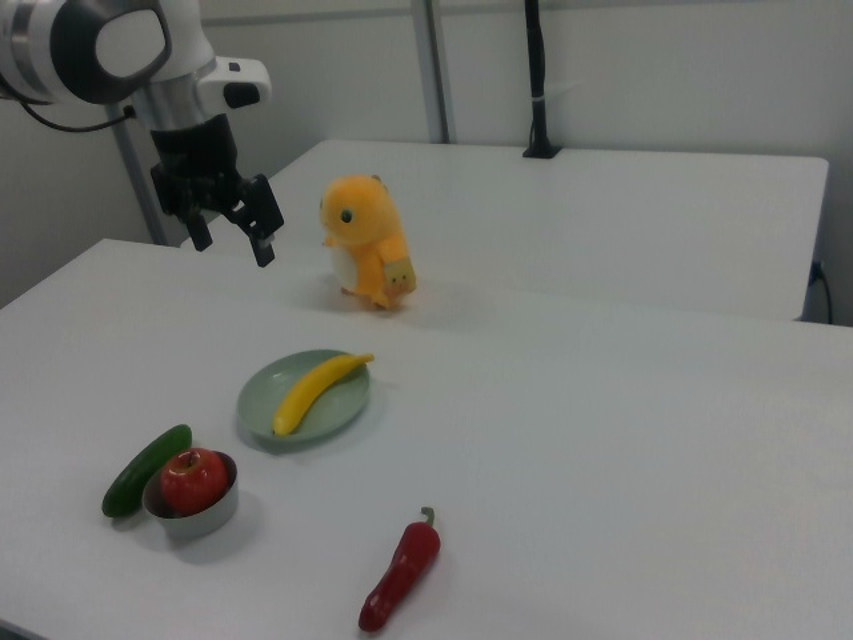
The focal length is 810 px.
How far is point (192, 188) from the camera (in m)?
0.84
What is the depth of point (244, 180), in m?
0.81
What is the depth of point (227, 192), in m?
0.82
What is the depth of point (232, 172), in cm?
81.5
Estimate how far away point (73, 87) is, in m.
0.64
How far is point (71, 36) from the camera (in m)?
0.62
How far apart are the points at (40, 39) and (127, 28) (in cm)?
6.5
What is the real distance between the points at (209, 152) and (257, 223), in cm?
8.3
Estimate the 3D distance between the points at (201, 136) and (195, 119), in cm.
2.2
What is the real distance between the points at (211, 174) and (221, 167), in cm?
1.3
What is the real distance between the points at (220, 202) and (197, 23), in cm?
17.4
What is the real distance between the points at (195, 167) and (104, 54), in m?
0.17
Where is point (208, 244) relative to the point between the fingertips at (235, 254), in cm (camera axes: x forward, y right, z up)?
2.2, -3.6, 1.2
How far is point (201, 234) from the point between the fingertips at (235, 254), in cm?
4.7
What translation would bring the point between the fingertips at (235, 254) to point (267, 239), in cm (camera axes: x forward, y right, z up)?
-4.2, 4.4, 1.2
